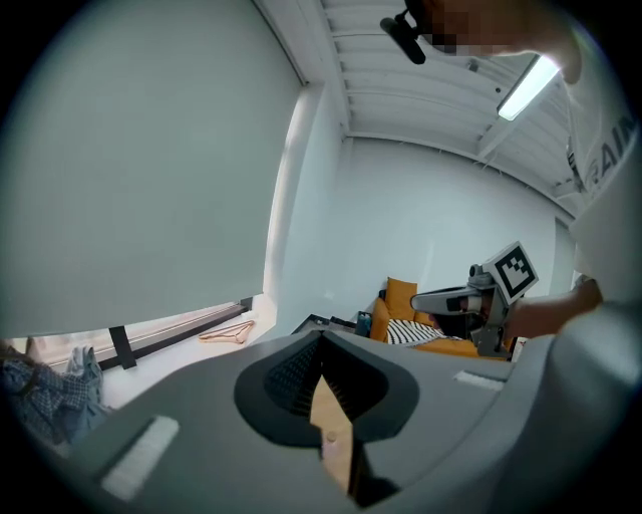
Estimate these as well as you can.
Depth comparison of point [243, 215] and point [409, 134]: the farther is point [409, 134].
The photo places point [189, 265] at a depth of 57 cm.
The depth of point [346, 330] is 190 cm.
